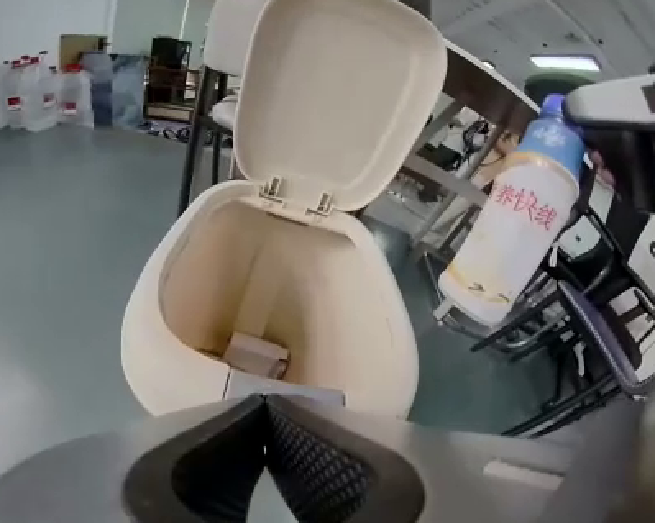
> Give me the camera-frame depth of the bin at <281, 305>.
44.0 cm.
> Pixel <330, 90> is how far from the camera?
24.0 cm.
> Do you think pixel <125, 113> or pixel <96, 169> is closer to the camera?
Pixel <96, 169>.
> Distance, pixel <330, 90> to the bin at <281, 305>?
34.1 cm.
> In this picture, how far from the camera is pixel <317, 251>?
35.7 cm.
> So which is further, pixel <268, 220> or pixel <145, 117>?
Pixel <145, 117>.
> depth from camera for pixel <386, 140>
27.5 cm.
